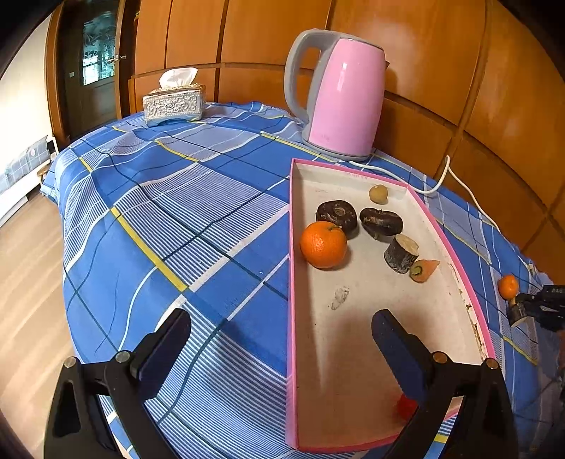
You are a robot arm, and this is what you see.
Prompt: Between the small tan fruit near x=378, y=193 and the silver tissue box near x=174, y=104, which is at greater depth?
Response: Probably the silver tissue box.

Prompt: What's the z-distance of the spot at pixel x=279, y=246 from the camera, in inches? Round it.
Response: Close to 8 in.

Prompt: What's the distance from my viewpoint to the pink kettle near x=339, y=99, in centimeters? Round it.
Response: It's about 30 cm away.

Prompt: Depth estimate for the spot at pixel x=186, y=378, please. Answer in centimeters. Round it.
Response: Depth: 12 cm.

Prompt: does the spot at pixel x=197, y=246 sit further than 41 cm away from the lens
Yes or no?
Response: no

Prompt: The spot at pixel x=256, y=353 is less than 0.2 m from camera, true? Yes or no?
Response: yes

